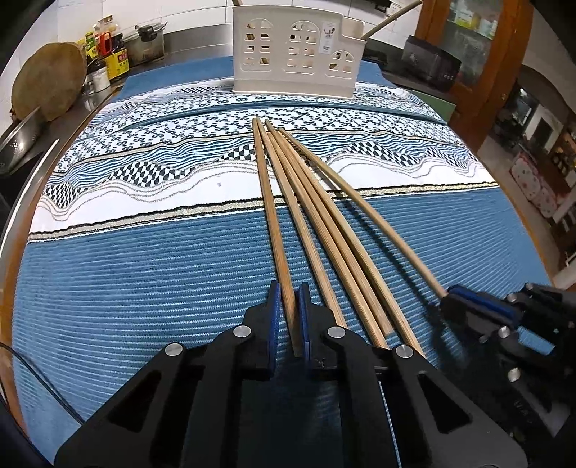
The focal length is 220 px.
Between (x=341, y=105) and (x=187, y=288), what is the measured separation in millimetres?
301

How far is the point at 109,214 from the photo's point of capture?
0.14 m

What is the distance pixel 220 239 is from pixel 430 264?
0.16m

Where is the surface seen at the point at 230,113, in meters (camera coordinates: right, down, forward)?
(-0.075, -0.150, 0.242)

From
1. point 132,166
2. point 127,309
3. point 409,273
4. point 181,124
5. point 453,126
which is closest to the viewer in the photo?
point 127,309

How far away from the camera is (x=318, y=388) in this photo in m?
0.10

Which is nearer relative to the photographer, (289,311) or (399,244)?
(289,311)

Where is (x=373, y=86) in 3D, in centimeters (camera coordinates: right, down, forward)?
(18.4, -32.5, 38.9)

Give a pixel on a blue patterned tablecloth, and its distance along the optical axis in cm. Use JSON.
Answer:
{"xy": [144, 274], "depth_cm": 12.3}

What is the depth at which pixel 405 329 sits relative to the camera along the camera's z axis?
0.12 meters

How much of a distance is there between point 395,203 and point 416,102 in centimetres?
36.3

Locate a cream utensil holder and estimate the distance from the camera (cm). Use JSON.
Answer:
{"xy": [295, 50], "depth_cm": 23.0}

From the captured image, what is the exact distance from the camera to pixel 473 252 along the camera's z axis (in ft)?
0.53

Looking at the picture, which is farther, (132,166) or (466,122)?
(466,122)

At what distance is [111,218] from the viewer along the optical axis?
141 mm

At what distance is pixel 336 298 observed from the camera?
130mm

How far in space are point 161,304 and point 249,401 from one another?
0.08 m

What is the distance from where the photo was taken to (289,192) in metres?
0.17

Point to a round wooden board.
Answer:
[49,86]

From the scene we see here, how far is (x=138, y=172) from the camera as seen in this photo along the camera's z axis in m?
0.17
